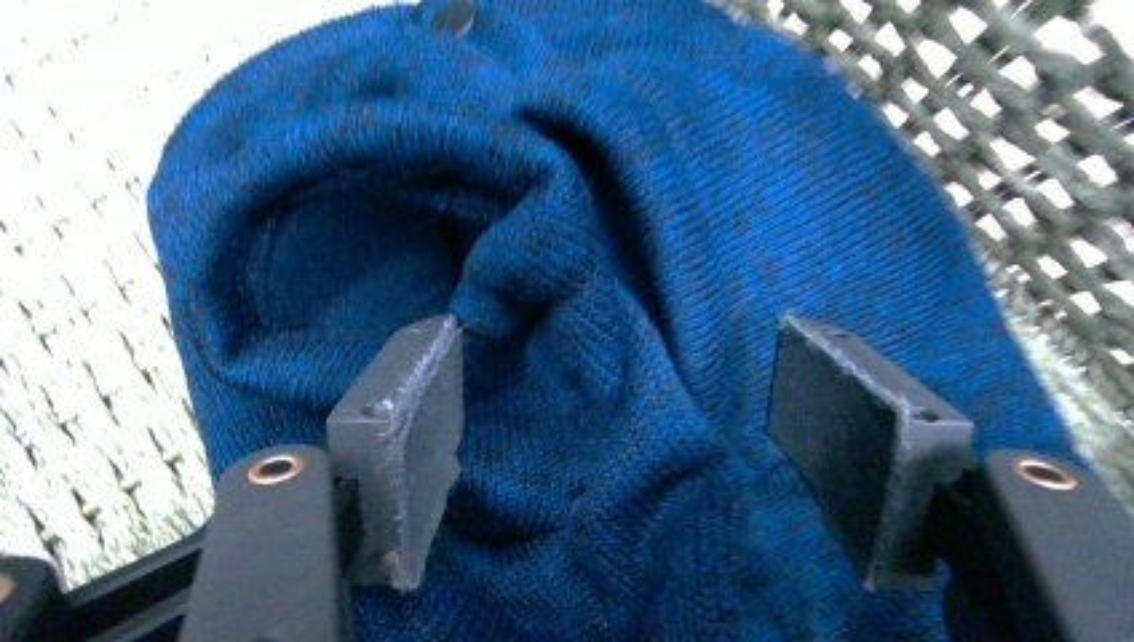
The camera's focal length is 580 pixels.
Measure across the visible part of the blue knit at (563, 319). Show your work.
Physical size ≈ 17.7 cm
Opposite edges: (175, 319), (998, 319)
Apparent size = 998 − 175 = 823 px
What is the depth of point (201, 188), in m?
0.11
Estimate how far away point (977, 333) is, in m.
0.13
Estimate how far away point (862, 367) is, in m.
0.08
